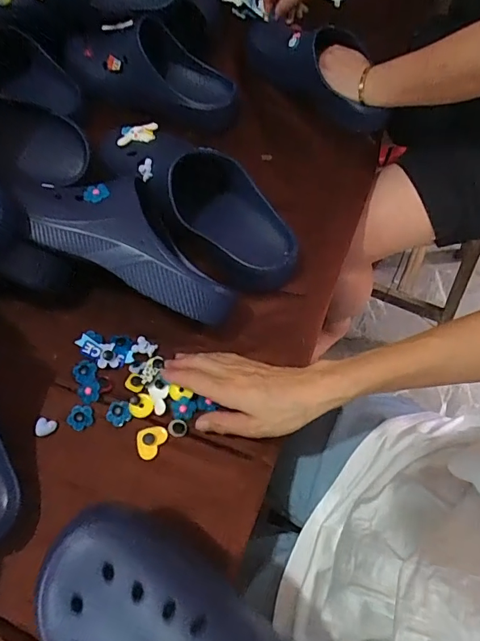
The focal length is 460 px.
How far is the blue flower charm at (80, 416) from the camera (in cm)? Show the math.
Edge pixels: (66, 419), (94, 419)
True size ~ 2.8 cm
Size in pixels = 94 - 66 = 28 px
Depth = focal length * true size / size in pixels = 460 * 2.8 / 28 = 46.0 cm
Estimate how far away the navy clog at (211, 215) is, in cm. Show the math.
Edge pixels: (126, 125), (290, 279)
True size ~ 26.7 cm
Size in pixels = sqrt((290 - 126)**2 + (279 - 125)**2) = 225 px
Depth = focal length * true size / size in pixels = 460 * 26.7 / 225 = 54.6 cm
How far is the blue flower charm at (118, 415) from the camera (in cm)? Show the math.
Edge pixels: (119, 400), (119, 427)
True size ~ 2.7 cm
Size in pixels = 427 - 400 = 27 px
Depth = focal length * true size / size in pixels = 460 * 2.7 / 27 = 46.0 cm
